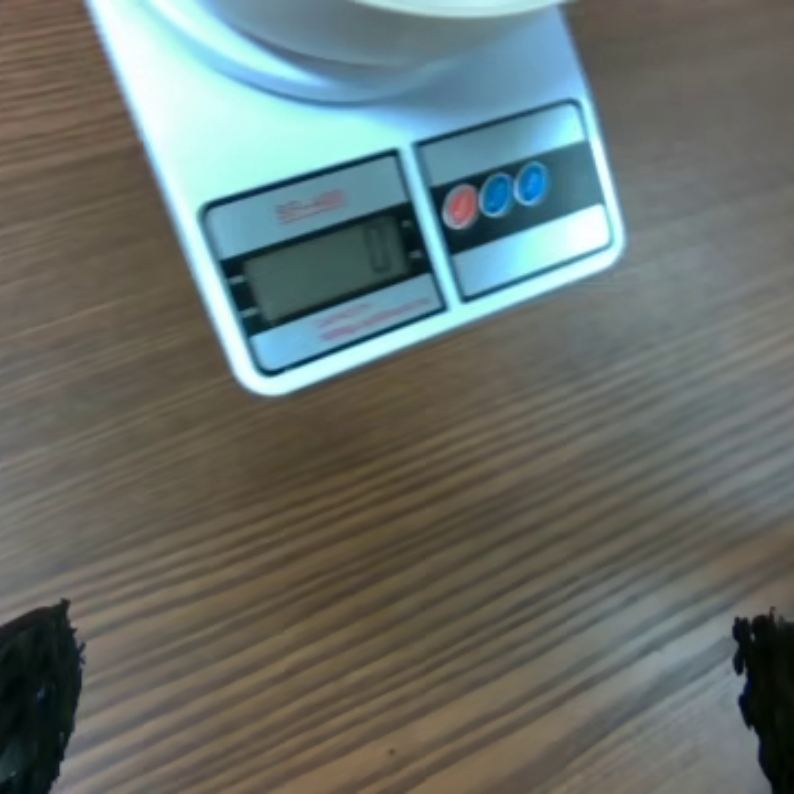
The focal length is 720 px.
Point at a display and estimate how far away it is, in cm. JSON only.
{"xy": [345, 263], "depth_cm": 23.0}
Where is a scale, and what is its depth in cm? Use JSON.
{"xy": [393, 197], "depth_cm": 23.3}
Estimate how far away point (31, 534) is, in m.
0.216
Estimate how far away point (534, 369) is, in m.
0.274
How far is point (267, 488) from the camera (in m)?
0.240
